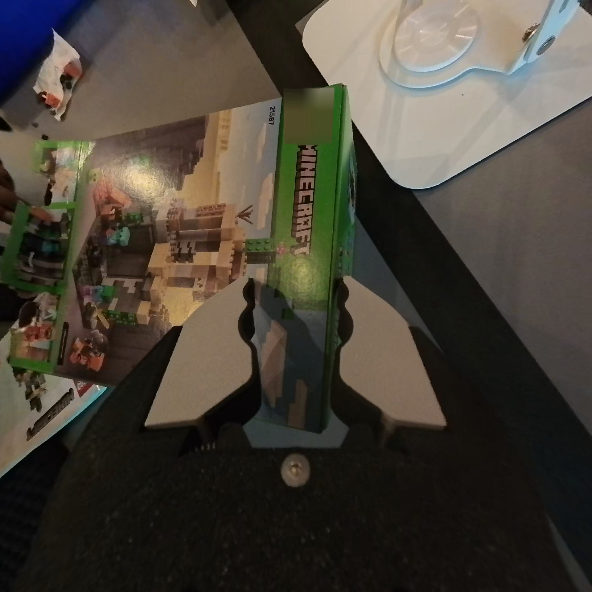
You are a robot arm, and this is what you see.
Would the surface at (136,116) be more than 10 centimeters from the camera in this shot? yep
